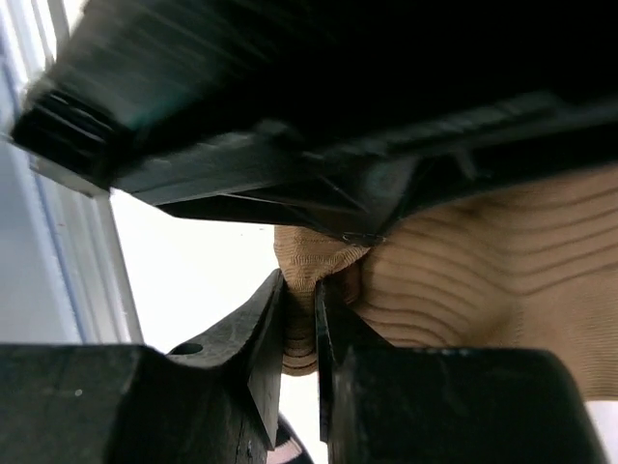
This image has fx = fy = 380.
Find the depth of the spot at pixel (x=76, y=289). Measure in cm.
30.1 centimeters

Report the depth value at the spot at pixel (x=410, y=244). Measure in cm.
13.7 centimeters

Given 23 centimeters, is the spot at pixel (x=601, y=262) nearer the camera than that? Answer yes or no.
yes

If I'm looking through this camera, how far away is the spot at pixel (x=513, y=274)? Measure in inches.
4.8 inches

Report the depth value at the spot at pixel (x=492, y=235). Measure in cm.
12.3 centimeters

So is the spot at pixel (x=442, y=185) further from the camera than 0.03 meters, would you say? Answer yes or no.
yes

